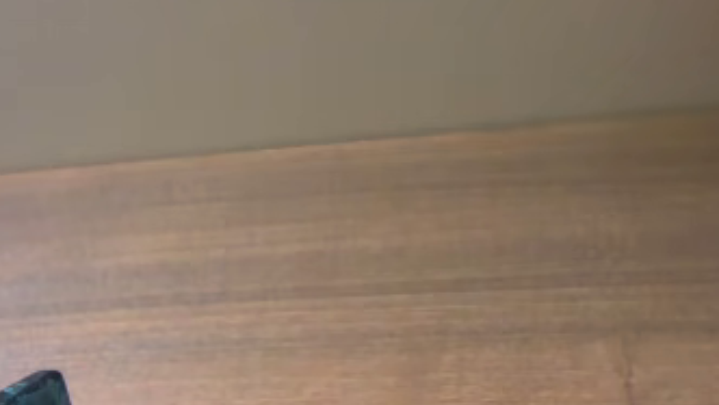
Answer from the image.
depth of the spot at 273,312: 437mm.
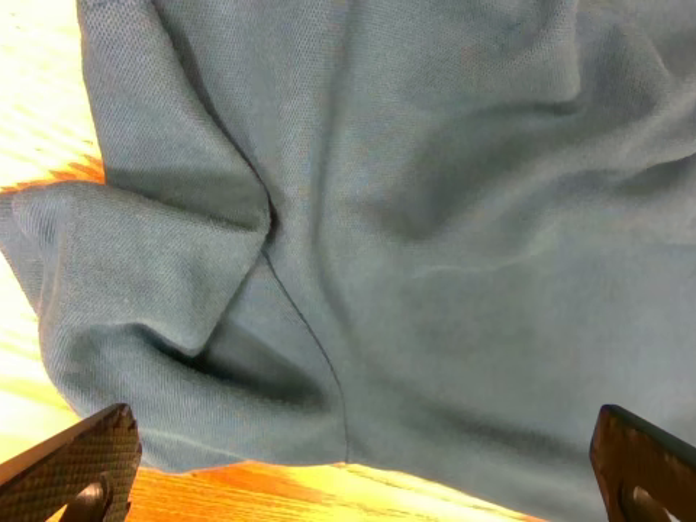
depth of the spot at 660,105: 210mm.
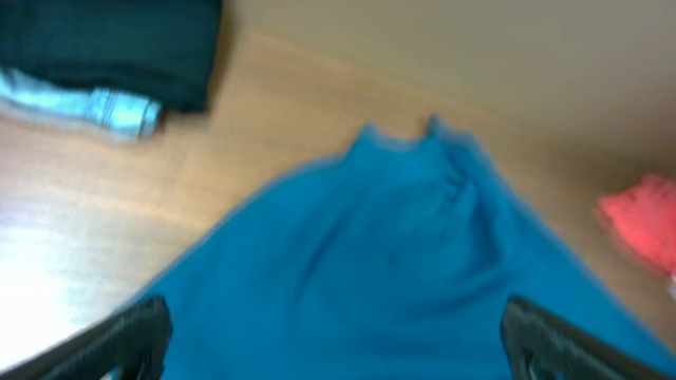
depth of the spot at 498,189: 580mm.
